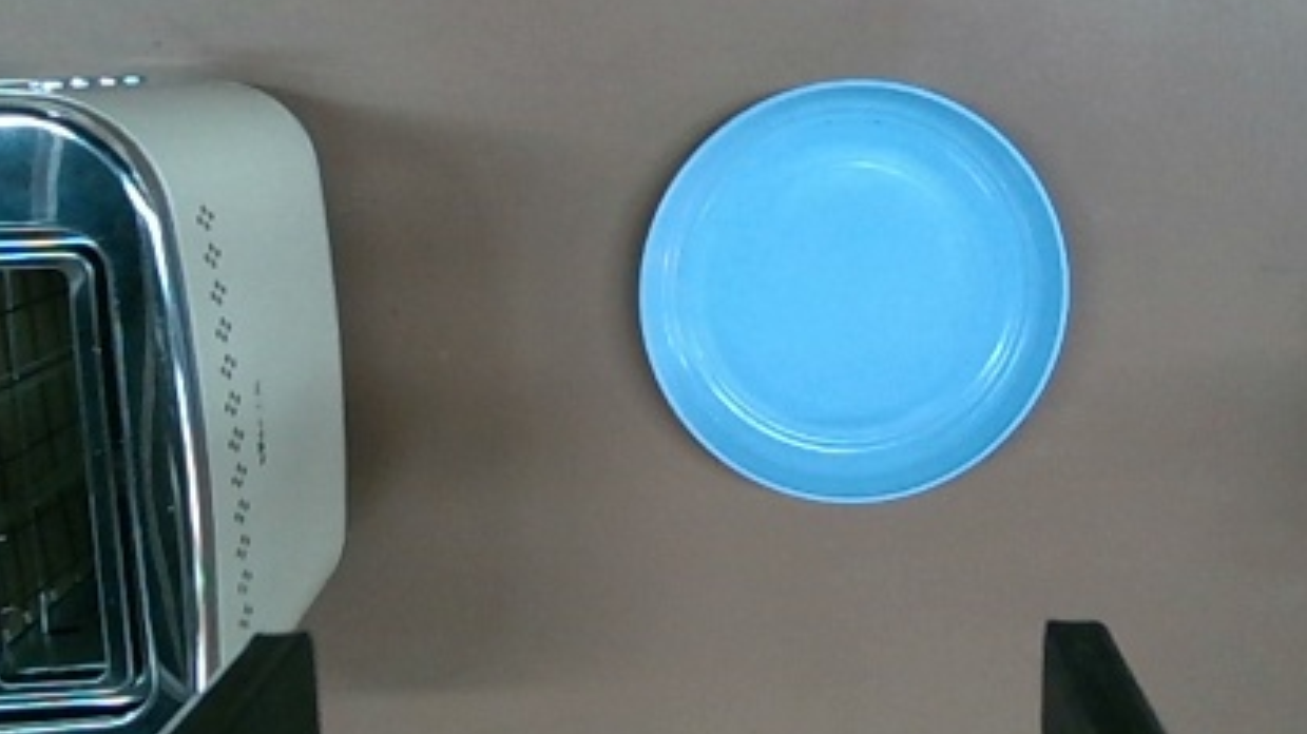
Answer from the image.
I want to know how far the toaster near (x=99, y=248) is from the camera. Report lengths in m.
The toaster near (x=99, y=248) sits about 0.387 m away.

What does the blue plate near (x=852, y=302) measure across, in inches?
Somewhere near 7.9 in.

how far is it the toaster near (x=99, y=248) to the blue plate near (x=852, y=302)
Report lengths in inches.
I get 12.7 in.

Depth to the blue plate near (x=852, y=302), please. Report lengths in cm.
The camera is 58.3 cm from the blue plate near (x=852, y=302).

